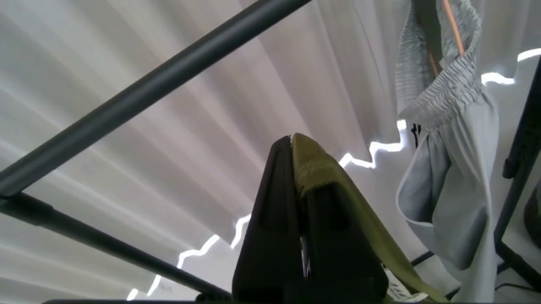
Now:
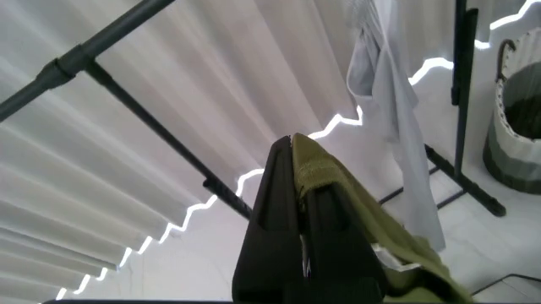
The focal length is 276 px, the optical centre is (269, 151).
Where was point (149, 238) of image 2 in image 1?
[136, 291]
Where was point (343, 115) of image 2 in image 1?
[354, 155]
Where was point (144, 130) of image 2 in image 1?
[128, 180]
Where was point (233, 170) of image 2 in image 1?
[231, 213]
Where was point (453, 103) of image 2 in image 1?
[505, 175]
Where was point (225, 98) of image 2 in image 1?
[222, 143]
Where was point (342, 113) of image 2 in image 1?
[353, 153]
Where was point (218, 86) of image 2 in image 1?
[215, 131]
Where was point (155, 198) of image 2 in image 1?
[141, 247]
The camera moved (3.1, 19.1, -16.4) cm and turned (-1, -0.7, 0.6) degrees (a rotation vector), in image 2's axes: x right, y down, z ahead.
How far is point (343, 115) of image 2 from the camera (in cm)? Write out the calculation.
Match in image 1: (354, 155)
Lens distortion: small
Corrected for the turn = (354, 155) rotated by (1, 0.7, -0.6) degrees = (358, 149)
Parallax in y = 149 − 115 = 34 px
Pixels from centre = 149 − 151 = -2 px
Depth = (focal length × move down − pixels from centre × move ahead) ÷ parallax = (276 × 19.1 − (-2) × (-16.4)) ÷ 34 = (5271.6 − 32.8) ÷ 34 = 5238.8 ÷ 34 = 154.1 cm
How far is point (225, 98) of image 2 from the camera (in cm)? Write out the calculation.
Match in image 1: (222, 143)
Lens distortion: small
Corrected for the turn = (222, 143) rotated by (1, 0.7, -0.6) degrees = (225, 139)
Parallax in y = 139 − 98 = 41 px
Pixels from centre = 139 − 151 = -12 px
Depth = (focal length × move down − pixels from centre × move ahead) ÷ parallax = (276 × 19.1 − (-12) × (-16.4)) ÷ 41 = (5271.6 − 196.8) ÷ 41 = 5074.8 ÷ 41 = 123.8 cm
